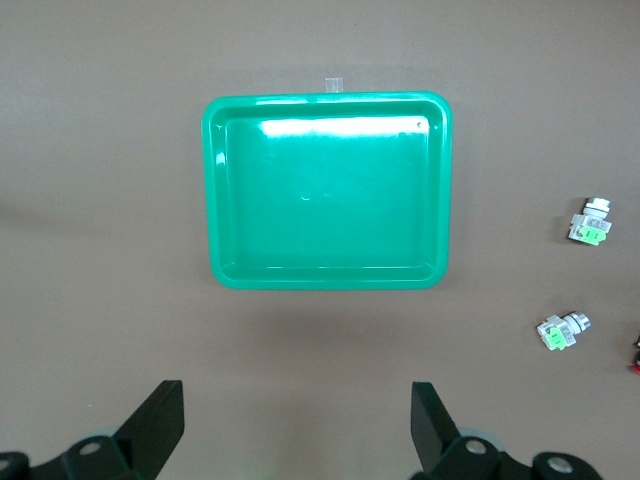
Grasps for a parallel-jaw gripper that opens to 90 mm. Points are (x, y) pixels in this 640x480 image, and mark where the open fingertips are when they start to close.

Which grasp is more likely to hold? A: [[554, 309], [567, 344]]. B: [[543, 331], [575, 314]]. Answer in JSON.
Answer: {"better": "A", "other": "too_narrow"}

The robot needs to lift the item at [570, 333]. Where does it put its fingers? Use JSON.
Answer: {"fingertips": [[557, 356], [565, 299]]}

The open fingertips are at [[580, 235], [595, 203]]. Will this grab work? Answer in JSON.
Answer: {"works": false, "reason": "too_narrow"}

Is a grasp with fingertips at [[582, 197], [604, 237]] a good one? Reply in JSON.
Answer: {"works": true}

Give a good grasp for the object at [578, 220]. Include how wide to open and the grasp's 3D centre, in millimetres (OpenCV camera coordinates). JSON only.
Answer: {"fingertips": [[554, 224], [618, 219]], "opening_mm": 87, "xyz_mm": [366, -32, 535]}

